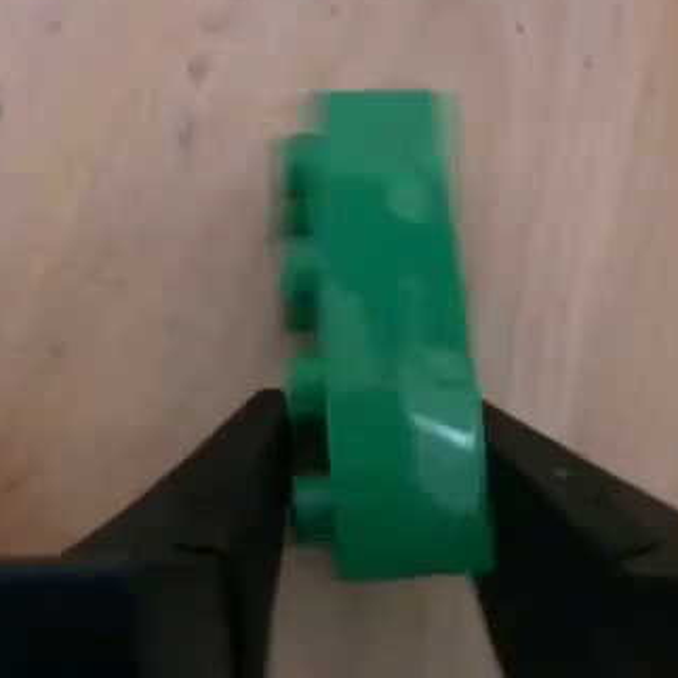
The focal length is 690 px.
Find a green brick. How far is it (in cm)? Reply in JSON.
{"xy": [386, 321], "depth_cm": 8.2}
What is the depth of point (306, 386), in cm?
8.3
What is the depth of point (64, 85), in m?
0.12
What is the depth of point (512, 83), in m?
0.14
